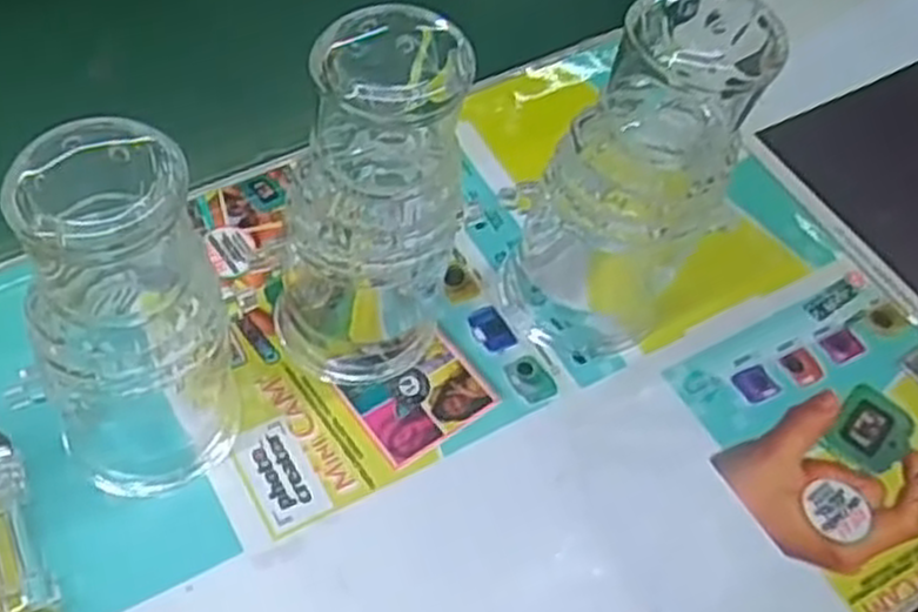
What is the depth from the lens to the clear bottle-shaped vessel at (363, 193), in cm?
38.7
